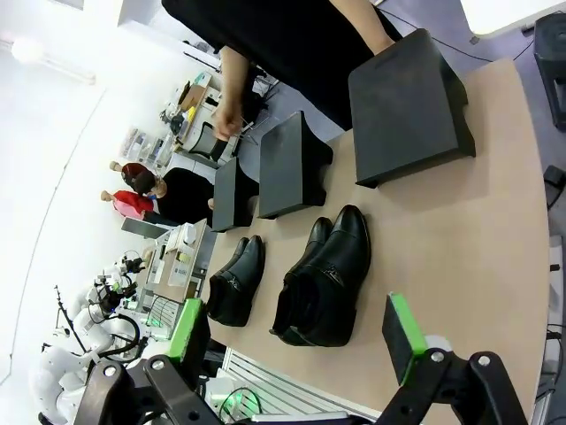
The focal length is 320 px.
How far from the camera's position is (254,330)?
81.5 cm

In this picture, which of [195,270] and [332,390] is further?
[195,270]

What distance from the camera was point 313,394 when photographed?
736mm

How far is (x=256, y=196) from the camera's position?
43.79 inches

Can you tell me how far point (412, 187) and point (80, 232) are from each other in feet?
17.96

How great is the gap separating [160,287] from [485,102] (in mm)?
2752

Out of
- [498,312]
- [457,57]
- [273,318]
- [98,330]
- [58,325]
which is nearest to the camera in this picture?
[498,312]

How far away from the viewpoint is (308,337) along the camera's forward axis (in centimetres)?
50.2

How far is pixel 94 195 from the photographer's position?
16.113ft

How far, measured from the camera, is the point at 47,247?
4.13 m

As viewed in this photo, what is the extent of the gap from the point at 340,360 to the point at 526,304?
33.7cm

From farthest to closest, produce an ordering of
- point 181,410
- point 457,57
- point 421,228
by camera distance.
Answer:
point 457,57 > point 421,228 > point 181,410

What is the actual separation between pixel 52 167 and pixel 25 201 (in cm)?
78.2

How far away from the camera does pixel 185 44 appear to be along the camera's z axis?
4496 mm

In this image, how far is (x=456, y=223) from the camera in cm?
43.5

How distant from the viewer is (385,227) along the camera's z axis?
22.14 inches

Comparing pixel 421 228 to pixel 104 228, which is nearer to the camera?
pixel 421 228

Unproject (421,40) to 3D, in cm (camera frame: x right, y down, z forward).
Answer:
(23.8, -31.1, 45.8)

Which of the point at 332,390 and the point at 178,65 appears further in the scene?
the point at 178,65

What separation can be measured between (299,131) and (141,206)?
5.08 m

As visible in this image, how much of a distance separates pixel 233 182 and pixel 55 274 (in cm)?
472.7

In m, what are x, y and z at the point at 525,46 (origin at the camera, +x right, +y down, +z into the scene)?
(1.330, -0.951, 1.201)

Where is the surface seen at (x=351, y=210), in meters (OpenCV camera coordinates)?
(0.129, -0.017, 0.606)
